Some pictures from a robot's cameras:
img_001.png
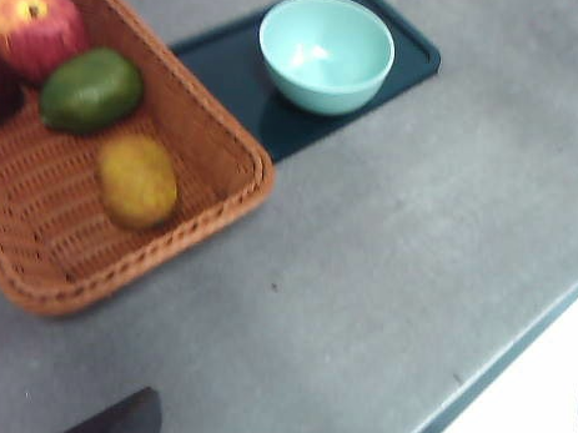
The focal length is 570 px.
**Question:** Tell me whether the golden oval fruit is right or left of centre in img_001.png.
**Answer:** Left

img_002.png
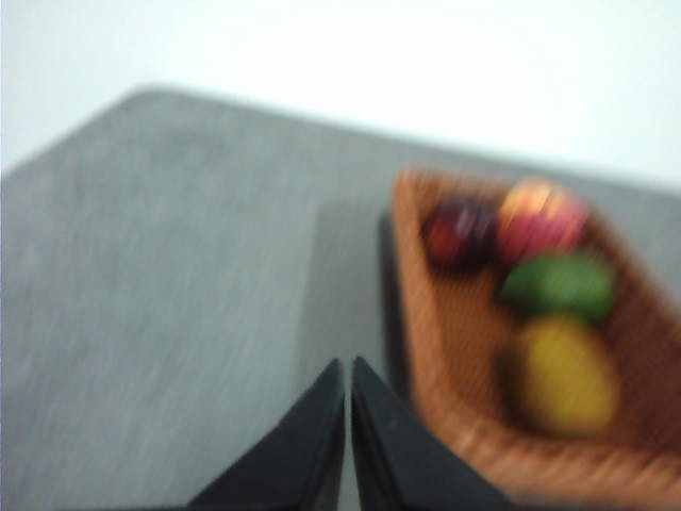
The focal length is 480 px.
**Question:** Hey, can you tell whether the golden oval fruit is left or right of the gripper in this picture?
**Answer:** Right

